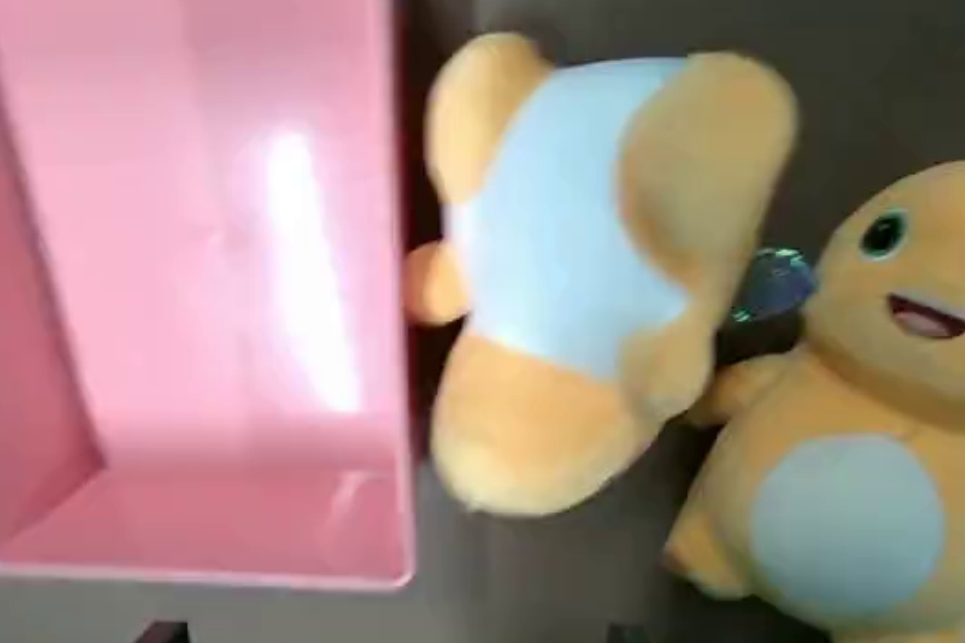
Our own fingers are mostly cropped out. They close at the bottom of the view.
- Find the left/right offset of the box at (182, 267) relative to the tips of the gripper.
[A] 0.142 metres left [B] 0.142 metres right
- A
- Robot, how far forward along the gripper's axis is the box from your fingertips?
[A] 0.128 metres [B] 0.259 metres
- B
